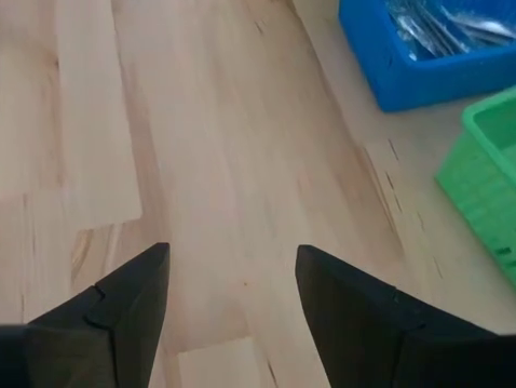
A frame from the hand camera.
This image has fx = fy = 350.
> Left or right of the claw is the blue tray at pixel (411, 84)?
Right.
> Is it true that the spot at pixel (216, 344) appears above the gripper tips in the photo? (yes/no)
No.
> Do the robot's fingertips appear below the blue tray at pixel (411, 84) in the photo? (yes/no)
Yes.
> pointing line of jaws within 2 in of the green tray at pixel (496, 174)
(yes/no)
No.
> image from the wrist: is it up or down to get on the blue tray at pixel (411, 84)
Up.
